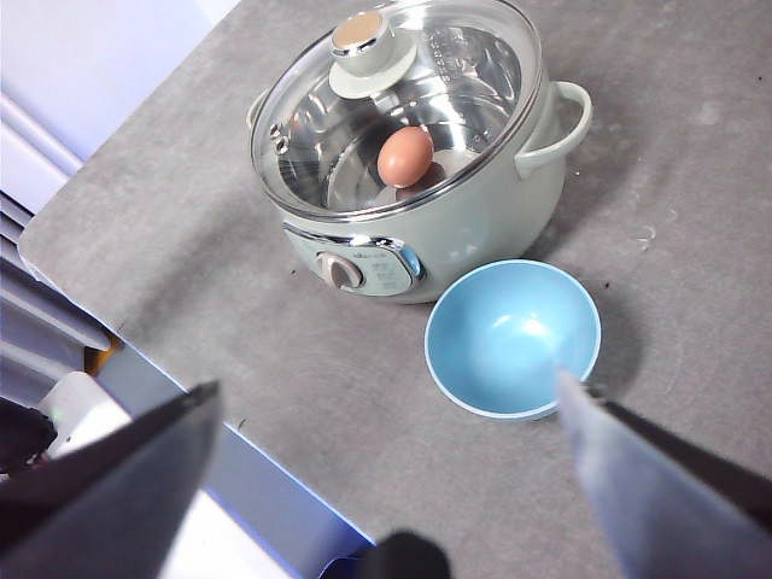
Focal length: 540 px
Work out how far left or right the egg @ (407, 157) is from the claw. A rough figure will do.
Right: 1 cm
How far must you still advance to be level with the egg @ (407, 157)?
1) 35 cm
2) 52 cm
1) 35 cm
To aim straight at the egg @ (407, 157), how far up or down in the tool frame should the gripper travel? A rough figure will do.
Up: 1 cm
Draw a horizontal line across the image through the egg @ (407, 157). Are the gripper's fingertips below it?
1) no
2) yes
2) yes
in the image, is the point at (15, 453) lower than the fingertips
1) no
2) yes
2) yes
